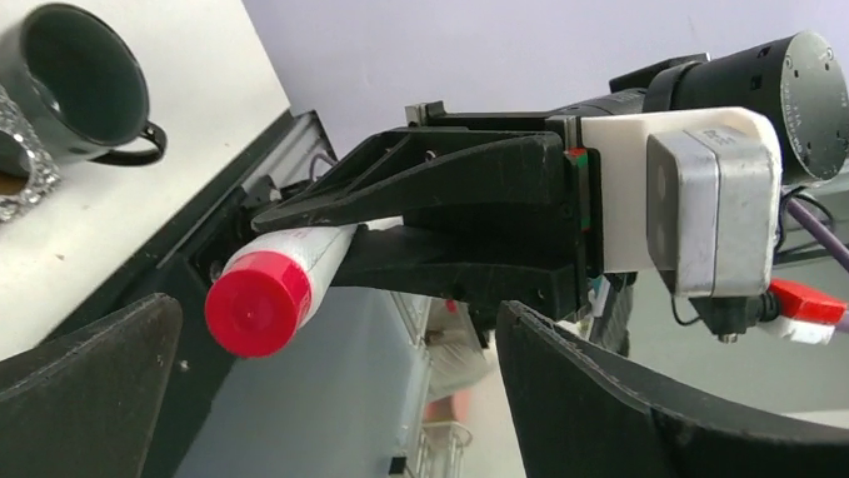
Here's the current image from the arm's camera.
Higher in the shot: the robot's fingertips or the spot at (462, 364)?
the robot's fingertips
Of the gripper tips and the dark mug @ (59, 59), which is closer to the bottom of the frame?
the gripper tips
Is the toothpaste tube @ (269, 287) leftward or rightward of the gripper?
left
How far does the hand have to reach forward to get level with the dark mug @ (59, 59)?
23.6cm
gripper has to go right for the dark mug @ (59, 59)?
no
